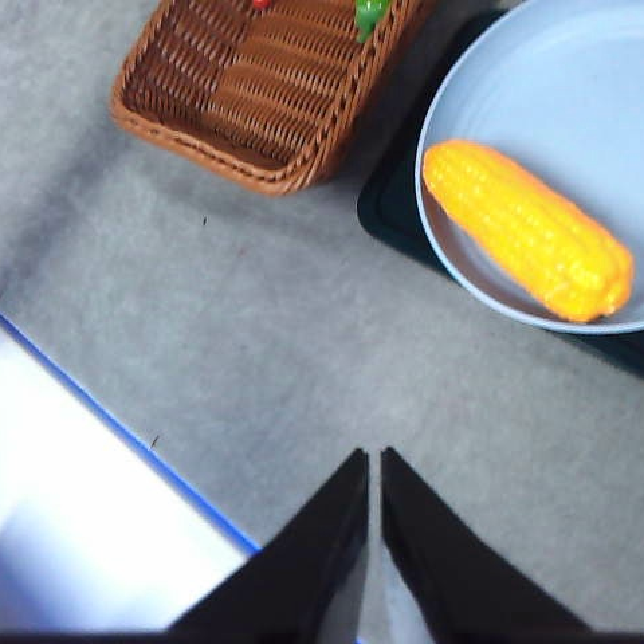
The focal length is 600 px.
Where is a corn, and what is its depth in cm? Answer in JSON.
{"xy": [553, 248], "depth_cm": 28.9}
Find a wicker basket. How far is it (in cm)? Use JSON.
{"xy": [258, 94], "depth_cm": 44.5}
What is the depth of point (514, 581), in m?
0.074
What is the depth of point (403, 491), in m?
0.099
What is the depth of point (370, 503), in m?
0.313
